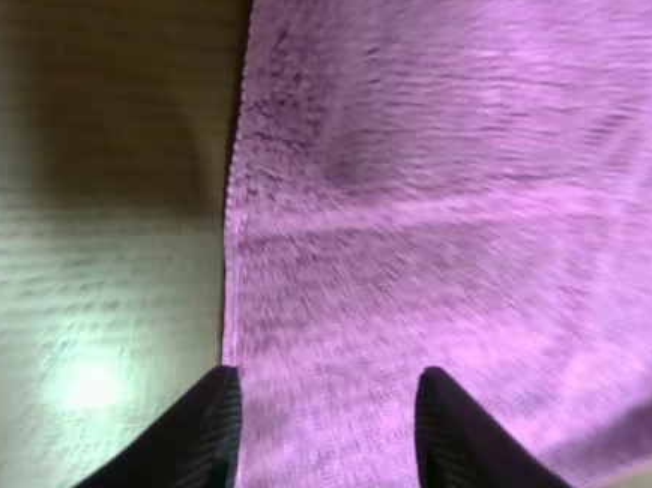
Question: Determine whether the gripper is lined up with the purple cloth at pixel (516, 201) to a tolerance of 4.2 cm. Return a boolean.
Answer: false

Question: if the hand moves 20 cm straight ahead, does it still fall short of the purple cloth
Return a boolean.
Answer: false

